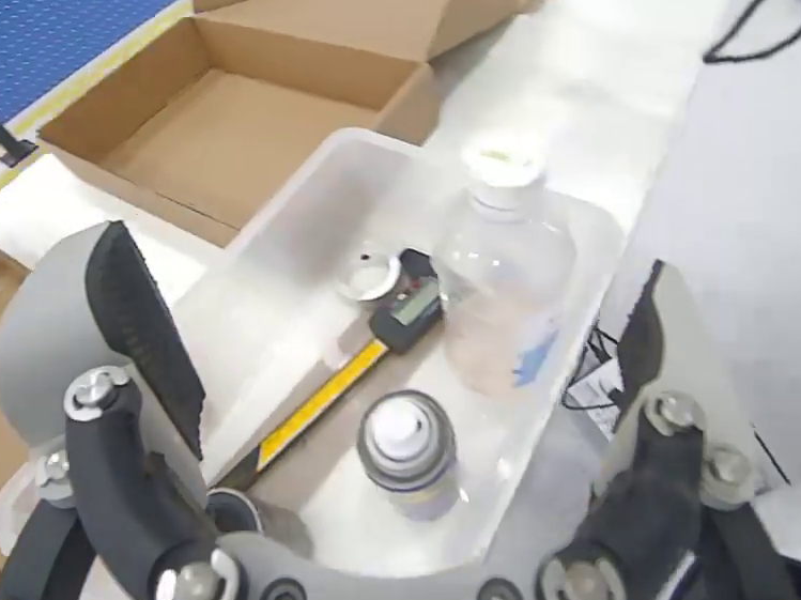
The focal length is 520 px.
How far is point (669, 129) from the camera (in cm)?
44.1
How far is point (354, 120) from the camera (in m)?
0.514
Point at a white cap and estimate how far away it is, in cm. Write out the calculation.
Position in the image: (505, 167)
Edges: (469, 177), (543, 163)
Span in the image = sqrt((543 - 469)**2 + (177 - 163)**2) = 75 px
Real span ~ 2.9 cm
Distance from the camera = focal length * real span / span in the image = 520 * 2.9 / 75 = 20.1 cm
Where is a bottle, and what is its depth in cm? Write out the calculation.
Position in the image: (505, 249)
Edges: (433, 253), (568, 283)
Span in the image = sqrt((568 - 433)**2 + (283 - 253)**2) = 138 px
Real span ~ 6.3 cm
Distance from the camera = focal length * real span / span in the image = 520 * 6.3 / 138 = 23.7 cm
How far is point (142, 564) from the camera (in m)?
0.065
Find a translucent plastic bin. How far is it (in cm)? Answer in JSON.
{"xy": [267, 316], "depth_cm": 35.7}
